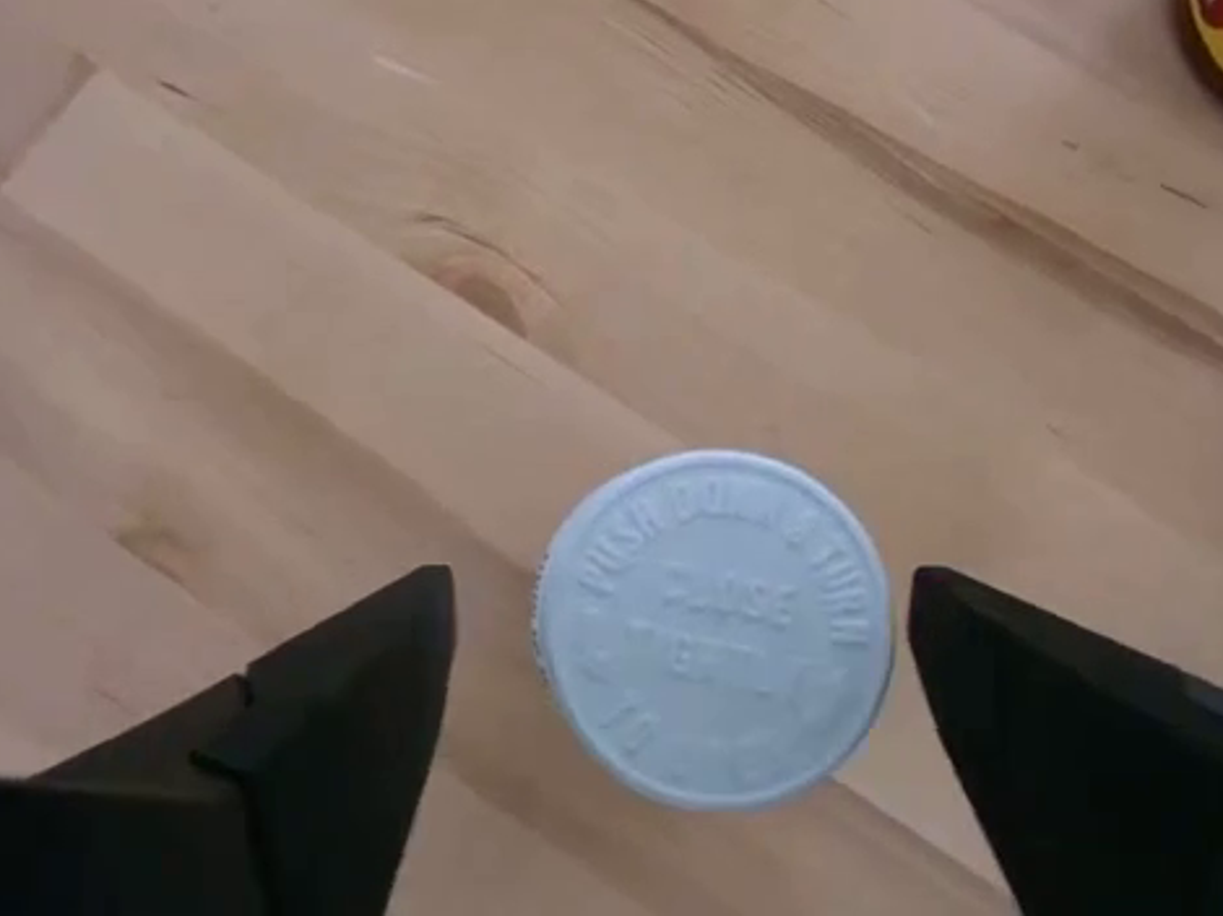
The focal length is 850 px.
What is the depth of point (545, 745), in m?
0.189
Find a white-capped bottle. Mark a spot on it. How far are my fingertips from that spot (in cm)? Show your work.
Where the fingertips would meet: pixel (695, 595), depth ≈ 10.9 cm
White-capped bottle: pixel (714, 628), depth ≈ 10.0 cm
Forward = object depth - fingertip depth = 10.0 - 10.9 = -0.9 cm
Right of the fingertips ≈ 0.1 cm
Down from the fingertips ≈ 0.2 cm
Straight-line distance = √(forward² + right² + down²) = √((-0.9)² + 0.1² + 0.2²) = 0.9 cm
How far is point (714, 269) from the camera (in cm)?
20.7
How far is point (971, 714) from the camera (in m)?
0.092
